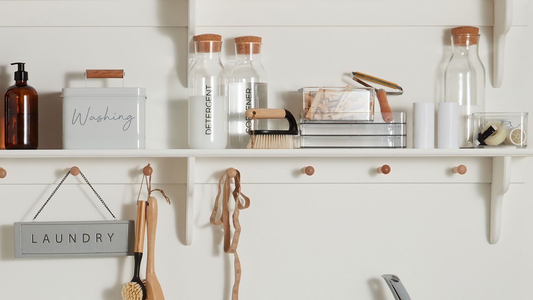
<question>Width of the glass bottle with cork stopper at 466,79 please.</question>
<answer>Close to 0.10 m.</answer>
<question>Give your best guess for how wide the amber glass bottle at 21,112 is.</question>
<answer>About 0.07 m across.</answer>
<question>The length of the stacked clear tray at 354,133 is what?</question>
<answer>Best guess, 0.25 m.</answer>
